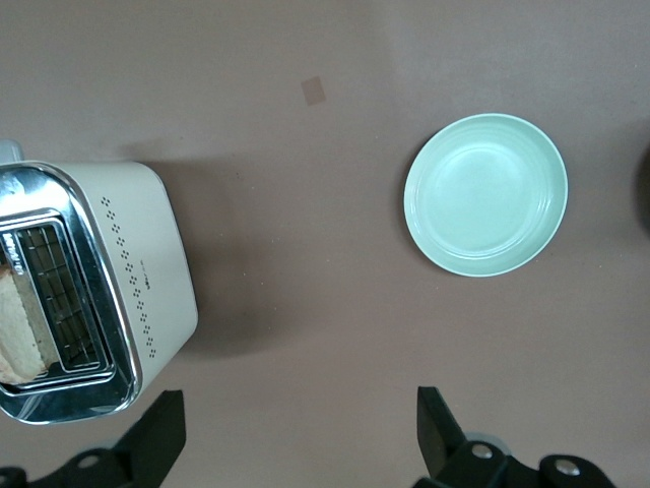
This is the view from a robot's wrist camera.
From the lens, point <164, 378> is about 572 millimeters away.
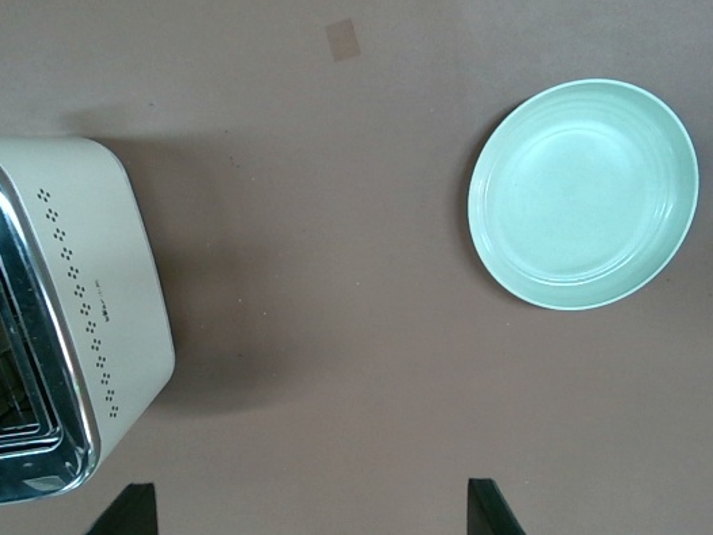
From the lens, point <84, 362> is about 344 millimeters away.
